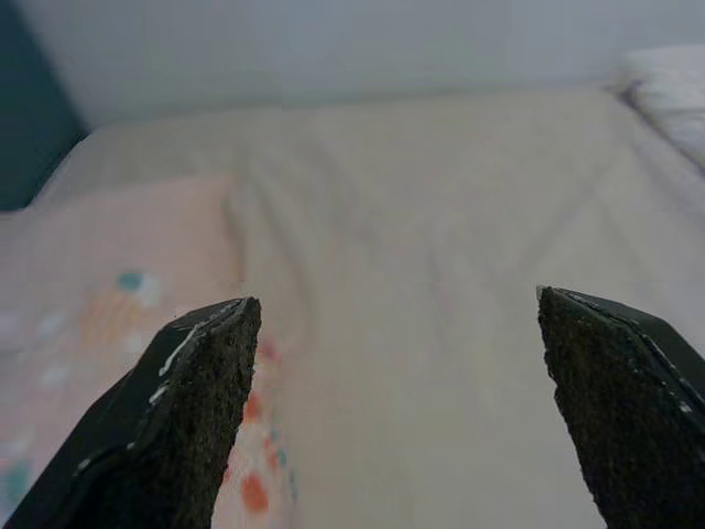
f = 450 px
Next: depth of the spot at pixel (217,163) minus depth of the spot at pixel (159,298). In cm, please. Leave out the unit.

40.2

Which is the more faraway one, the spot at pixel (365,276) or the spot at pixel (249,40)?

spot at pixel (249,40)

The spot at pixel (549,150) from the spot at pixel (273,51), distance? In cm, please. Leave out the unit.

54.0

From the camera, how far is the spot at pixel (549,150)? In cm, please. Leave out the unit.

77.2

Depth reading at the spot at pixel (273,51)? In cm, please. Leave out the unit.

86.0

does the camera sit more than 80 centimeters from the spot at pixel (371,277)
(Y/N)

N

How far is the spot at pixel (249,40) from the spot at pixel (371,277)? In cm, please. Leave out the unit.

55.6

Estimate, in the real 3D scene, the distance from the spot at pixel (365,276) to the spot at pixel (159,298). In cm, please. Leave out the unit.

26.5

